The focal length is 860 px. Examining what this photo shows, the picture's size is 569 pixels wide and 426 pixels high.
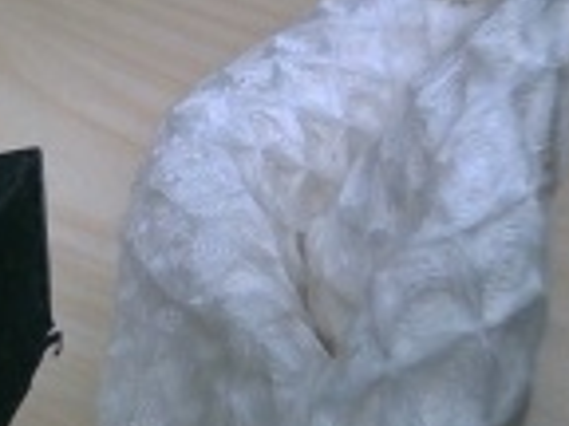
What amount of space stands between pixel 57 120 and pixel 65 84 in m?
0.011

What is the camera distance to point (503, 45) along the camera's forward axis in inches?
4.35

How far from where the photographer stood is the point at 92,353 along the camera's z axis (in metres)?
0.171

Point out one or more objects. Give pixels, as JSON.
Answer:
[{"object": "white netted cloth", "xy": [361, 297]}]

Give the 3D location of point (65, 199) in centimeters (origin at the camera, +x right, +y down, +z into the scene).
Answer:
(-4.8, -0.3, 18.9)

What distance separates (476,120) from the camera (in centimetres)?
10.4

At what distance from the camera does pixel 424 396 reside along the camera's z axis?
89 mm

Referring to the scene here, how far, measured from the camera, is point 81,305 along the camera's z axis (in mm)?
176

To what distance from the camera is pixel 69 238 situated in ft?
0.604

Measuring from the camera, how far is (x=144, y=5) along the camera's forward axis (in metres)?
0.221

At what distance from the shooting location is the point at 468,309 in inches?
3.63

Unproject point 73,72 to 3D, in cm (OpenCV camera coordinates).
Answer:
(-5.2, -3.4, 20.7)
